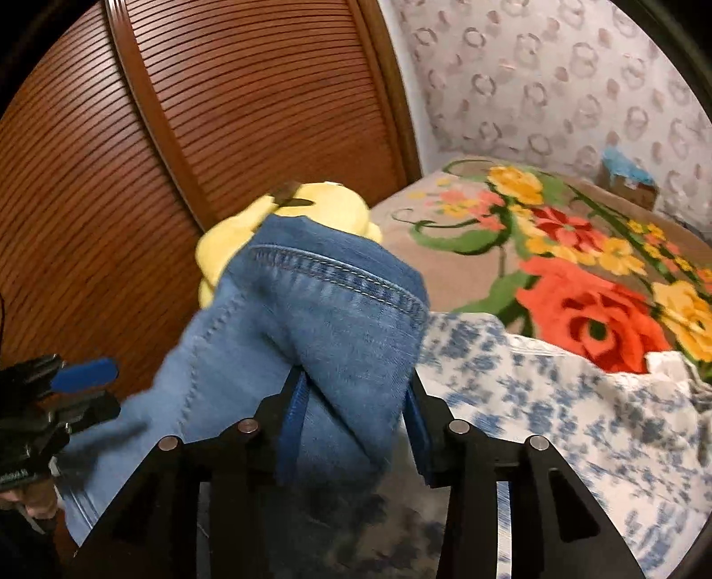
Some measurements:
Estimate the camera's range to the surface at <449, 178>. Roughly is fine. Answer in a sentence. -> It's 87 cm away.
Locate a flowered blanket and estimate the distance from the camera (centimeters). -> <579, 290>, 44 cm
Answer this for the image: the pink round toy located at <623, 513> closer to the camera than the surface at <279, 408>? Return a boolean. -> I don't see a pink round toy.
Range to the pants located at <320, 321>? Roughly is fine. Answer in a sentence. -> The camera is 10 cm from the pants located at <320, 321>.
